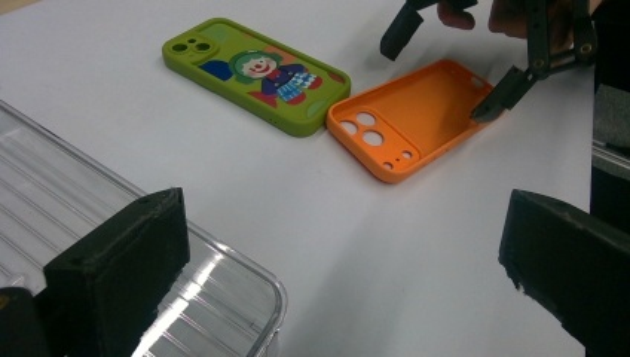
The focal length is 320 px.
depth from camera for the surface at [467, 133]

Maybe 24.2 centimetres.

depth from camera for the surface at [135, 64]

Maybe 26.8 centimetres.

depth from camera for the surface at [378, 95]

Maybe 26.4 centimetres.

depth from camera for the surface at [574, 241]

Maybe 6.7 centimetres.

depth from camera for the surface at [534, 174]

Maybe 23.8 centimetres.

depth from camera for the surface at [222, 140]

Maybe 22.7 centimetres.

